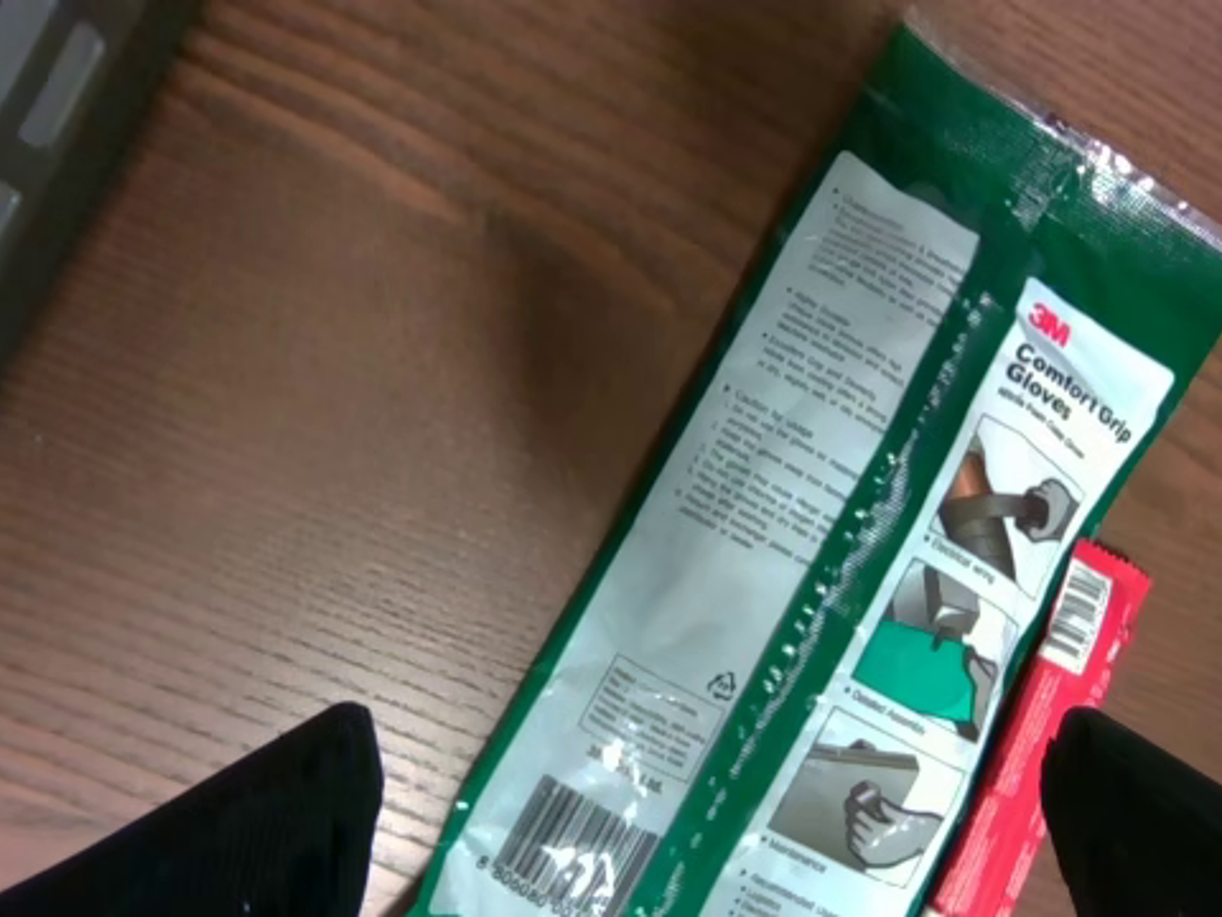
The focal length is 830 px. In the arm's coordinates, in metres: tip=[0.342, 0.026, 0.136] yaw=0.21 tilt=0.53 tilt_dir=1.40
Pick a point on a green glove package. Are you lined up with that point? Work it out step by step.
Green glove package: pixel (991, 294)
Where the gripper would land: (598, 597)
Offset right in the image ≈ 0.114 m
Offset up in the image ≈ 0.088 m
Image right, in the arm's axes = (cos(yaw), sin(yaw)) = (cos(0.21), sin(0.21)) = (0.978, 0.208)
Image up, in the arm's axes = (-sin(yaw), cos(yaw)) = (-0.208, 0.978)
Move = offset right · image right + offset up · image up = 0.114 · (0.978, 0.208) + 0.088 · (-0.208, 0.978) = (0.093, 0.110) m
Target = tip + move = (0.342, 0.026) + (0.093, 0.110) = (0.435, 0.136) m
Distance to move = √(0.093² + 0.110²) = 0.144 m
Lined up (within 0.02 m)? 0.144 ≥ 0.02, so no
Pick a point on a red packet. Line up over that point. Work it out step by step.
Red packet: pixel (1103, 587)
Where the gripper would land: (598, 597)
Offset right in the image ≈ 0.158 m
Offset up in the image ≈ 0.000 m
Image right, in the arm's axes = (cos(yaw), sin(yaw)) = (cos(0.21), sin(0.21)) = (0.978, 0.208)
Image up, in the arm's axes = (-sin(yaw), cos(yaw)) = (-0.208, 0.978)
Move = offset right · image right + offset up · image up = 0.158 · (0.978, 0.208) + 0.000 · (-0.208, 0.978) = (0.155, 0.033) m
Target = tip + move = (0.342, 0.026) + (0.155, 0.033) = (0.497, 0.059) m
Distance to move = √(0.155² + 0.033²) = 0.158 m
Already lined up (within 0.02 m)? 0.158 ≥ 0.02, so no
